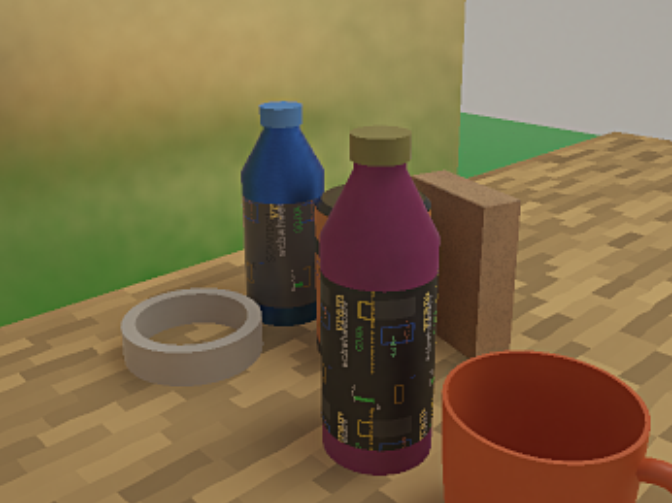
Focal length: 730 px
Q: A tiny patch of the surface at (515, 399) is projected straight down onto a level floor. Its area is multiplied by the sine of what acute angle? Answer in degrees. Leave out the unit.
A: 3
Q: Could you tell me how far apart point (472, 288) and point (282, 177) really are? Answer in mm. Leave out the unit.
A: 146
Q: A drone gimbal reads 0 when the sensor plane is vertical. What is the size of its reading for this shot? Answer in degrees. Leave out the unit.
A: 22
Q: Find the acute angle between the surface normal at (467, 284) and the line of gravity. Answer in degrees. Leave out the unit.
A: 90
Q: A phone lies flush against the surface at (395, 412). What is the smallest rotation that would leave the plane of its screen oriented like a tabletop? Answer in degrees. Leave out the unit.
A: 90
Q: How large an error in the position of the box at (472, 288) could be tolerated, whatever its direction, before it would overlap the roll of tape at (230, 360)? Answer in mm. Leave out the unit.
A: 113
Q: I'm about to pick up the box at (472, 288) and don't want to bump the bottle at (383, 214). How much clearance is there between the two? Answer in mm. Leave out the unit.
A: 76
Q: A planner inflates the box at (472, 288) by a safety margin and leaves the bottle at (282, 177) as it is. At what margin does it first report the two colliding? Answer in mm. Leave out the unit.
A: 62
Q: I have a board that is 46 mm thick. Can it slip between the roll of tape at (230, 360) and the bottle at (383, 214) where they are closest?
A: yes
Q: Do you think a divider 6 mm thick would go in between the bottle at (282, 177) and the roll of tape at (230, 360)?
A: yes
